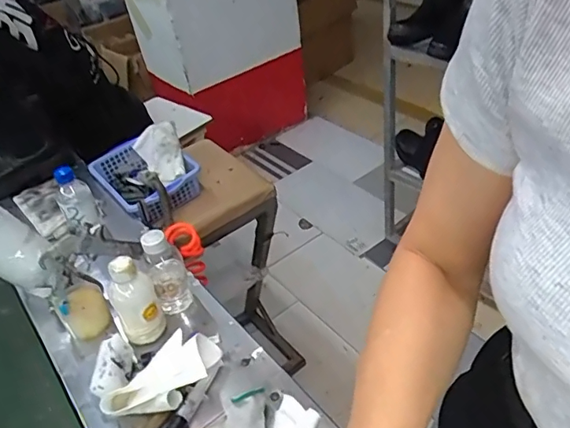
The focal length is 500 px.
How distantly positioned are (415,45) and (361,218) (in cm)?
87.2

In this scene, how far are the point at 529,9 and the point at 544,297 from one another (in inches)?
5.26

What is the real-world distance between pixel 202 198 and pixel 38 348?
42.9cm

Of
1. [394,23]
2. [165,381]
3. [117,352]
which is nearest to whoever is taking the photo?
[165,381]

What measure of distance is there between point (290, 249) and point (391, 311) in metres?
1.68

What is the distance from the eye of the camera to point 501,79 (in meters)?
0.26

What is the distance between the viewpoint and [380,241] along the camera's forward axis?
77.26 inches

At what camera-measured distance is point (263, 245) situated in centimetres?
123.3

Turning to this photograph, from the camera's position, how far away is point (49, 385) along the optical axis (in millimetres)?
726

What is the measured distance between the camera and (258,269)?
142.2cm

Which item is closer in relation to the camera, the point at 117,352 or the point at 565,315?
the point at 565,315

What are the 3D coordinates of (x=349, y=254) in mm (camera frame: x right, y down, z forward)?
(255, 159, 1967)

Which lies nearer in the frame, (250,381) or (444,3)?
(250,381)

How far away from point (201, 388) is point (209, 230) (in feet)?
1.43

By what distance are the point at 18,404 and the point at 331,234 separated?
4.970ft

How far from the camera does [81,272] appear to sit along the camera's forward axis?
0.79 m

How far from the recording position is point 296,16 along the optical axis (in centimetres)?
264.8

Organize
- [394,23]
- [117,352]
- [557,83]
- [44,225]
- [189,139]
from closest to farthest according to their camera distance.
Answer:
[557,83], [117,352], [44,225], [394,23], [189,139]

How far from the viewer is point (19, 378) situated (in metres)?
0.73

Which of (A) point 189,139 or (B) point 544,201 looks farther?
(A) point 189,139

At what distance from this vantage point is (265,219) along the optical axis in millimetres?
1174

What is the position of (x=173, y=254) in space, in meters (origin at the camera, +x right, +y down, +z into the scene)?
(-0.161, 0.059, 0.725)

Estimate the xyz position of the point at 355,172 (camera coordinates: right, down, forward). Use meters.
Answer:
(0.333, -0.195, 2.374)
